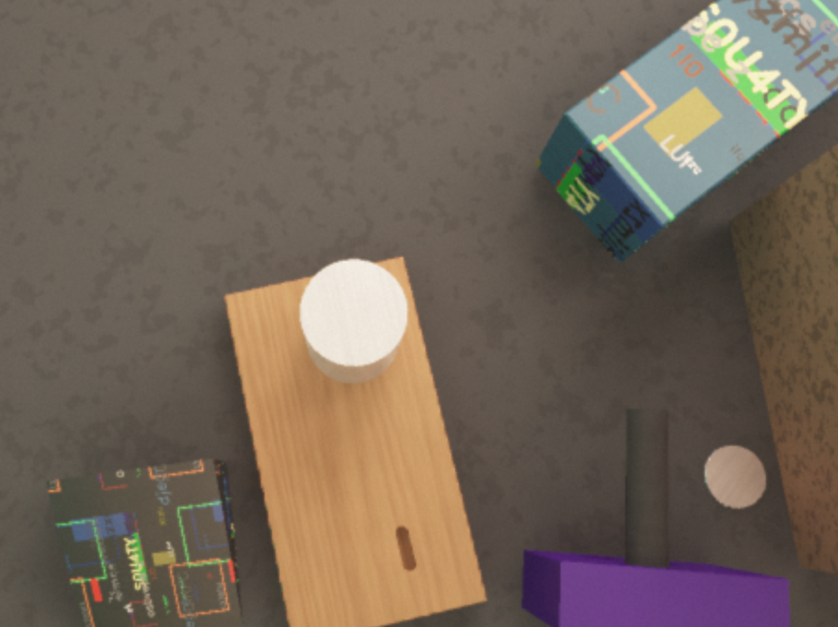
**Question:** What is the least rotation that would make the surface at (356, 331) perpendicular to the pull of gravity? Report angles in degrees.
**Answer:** 0

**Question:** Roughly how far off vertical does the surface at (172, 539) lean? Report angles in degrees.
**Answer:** 56

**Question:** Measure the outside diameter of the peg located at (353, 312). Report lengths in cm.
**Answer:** 3.7

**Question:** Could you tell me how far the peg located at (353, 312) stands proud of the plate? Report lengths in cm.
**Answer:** 5.5

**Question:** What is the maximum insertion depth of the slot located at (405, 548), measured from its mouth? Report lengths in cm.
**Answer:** 0.6

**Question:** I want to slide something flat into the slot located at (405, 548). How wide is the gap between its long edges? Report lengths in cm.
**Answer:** 0.5

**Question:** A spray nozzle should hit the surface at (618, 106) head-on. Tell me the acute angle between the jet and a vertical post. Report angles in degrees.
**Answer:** 0

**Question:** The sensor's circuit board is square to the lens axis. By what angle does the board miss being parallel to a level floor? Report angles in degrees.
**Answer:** 11

